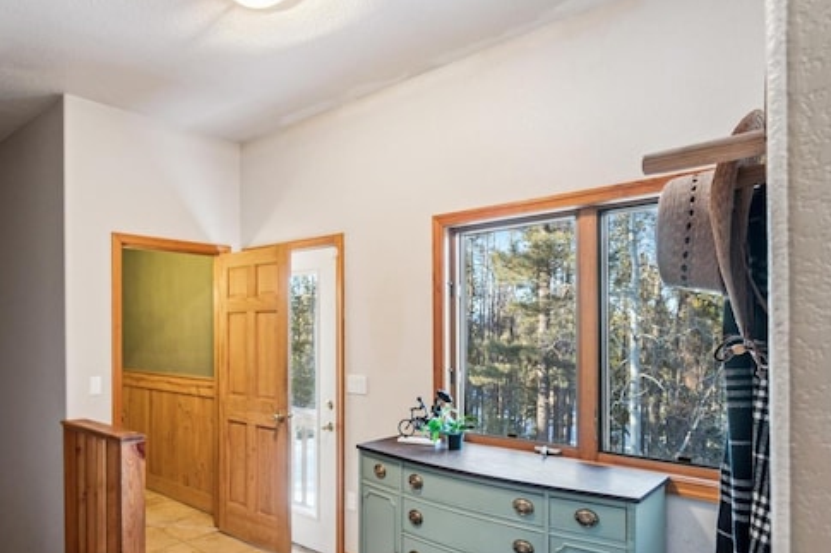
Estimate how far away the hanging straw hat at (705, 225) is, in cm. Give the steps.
Opposite edges: (753, 109), (752, 339)
Physical span ≈ 38.9 cm
Span in pixels = √((753 − 752)² + (339 − 109)²) = 230 px
Focal length ≈ 570 px
Depth = focal length × physical span ÷ span in pixels = 570 × 38.9 ÷ 230 = 96.4 cm
